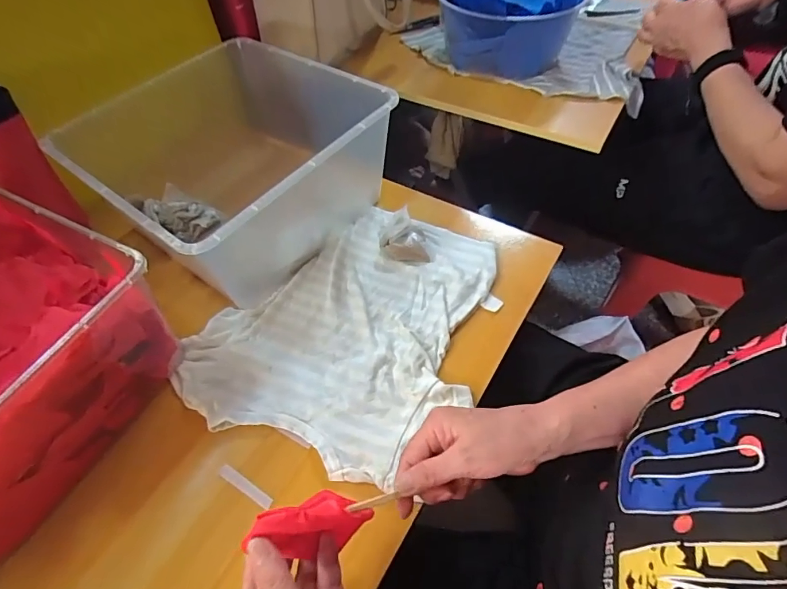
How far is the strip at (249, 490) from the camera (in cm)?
39.6
